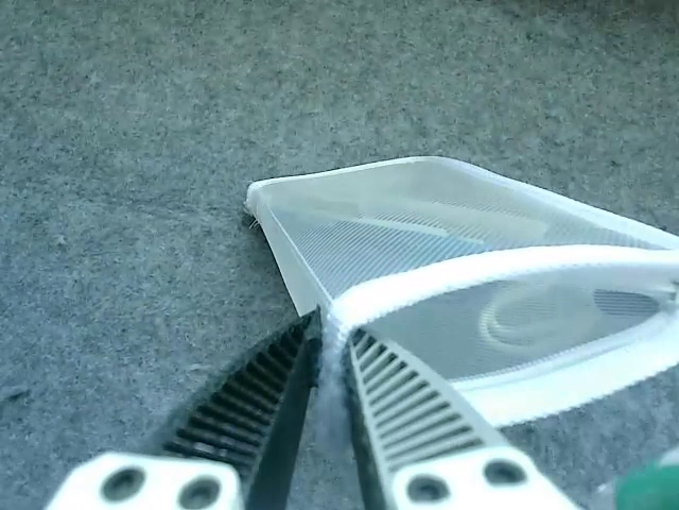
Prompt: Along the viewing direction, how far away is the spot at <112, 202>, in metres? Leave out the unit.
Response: 0.309

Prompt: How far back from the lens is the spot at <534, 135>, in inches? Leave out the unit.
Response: 12.7

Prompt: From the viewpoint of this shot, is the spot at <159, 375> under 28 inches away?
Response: Yep.

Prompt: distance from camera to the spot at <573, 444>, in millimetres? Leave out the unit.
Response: 288

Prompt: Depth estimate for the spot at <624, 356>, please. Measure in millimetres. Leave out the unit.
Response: 127

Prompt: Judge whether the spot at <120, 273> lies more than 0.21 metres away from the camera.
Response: Yep.

